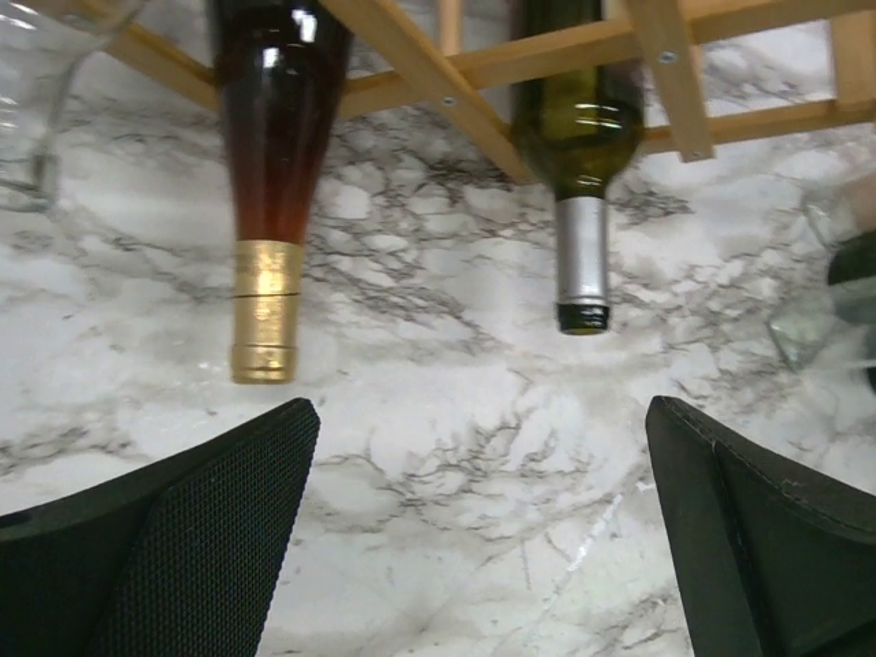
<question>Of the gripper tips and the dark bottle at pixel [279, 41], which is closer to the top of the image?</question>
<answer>the dark bottle at pixel [279, 41]</answer>
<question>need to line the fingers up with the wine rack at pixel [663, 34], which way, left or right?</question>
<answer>right</answer>
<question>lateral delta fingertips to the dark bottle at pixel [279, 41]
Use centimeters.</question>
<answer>8.9 cm to the left</answer>
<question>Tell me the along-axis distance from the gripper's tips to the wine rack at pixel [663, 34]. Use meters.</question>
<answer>about 0.165 m</answer>
